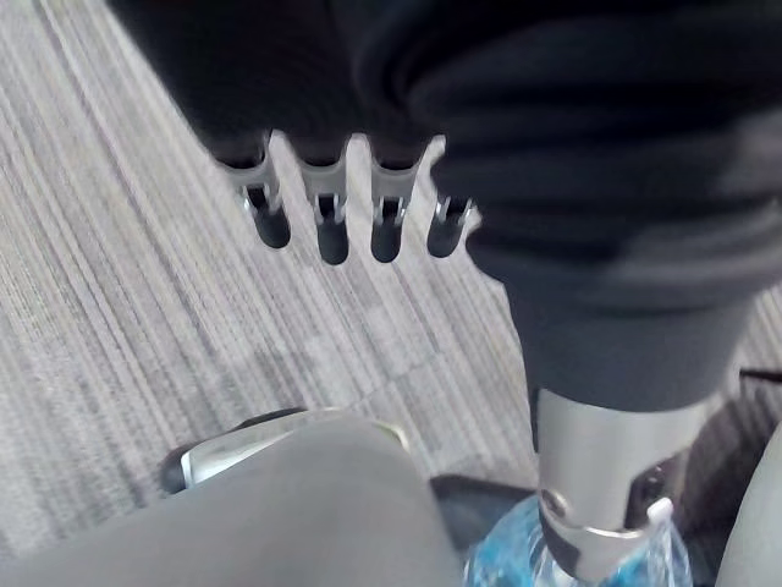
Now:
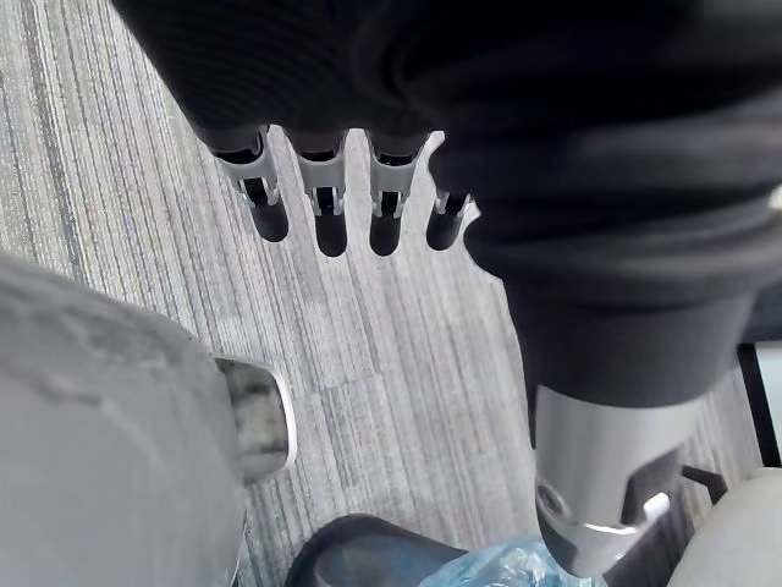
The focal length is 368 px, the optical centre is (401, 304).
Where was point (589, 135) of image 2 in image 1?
on the gripper
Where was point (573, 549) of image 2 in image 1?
on the gripper
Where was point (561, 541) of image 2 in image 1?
on the gripper
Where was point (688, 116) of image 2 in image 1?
on the gripper
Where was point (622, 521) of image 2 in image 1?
on the gripper
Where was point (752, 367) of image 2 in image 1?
out of view
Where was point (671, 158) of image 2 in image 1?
on the gripper
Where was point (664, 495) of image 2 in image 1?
on the gripper
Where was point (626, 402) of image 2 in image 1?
on the gripper
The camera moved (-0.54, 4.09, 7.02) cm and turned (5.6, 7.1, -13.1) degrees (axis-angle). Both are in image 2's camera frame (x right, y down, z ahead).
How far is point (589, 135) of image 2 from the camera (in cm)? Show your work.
Match in image 1: it moves with the camera, so can't triangulate
Depth ≈ 4.8 cm
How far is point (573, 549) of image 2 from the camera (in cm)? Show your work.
Match in image 1: it moves with the camera, so can't triangulate
Depth ≈ 9.0 cm
